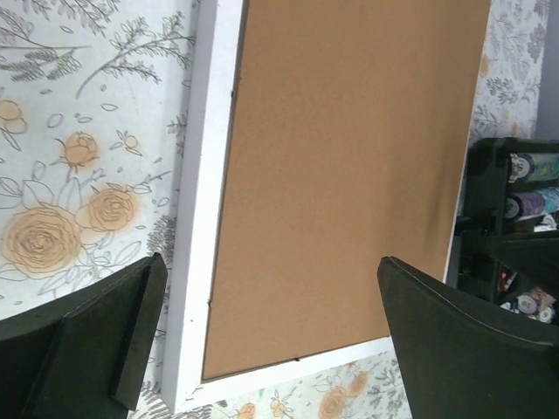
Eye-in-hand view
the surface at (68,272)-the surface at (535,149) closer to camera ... The surface at (68,272).
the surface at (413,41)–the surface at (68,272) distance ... 0.346 m.
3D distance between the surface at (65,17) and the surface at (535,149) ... 0.551 m.
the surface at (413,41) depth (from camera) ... 0.354 m.
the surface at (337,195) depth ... 0.320 m.
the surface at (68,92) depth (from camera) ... 0.209 m.
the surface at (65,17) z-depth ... 0.204 m.
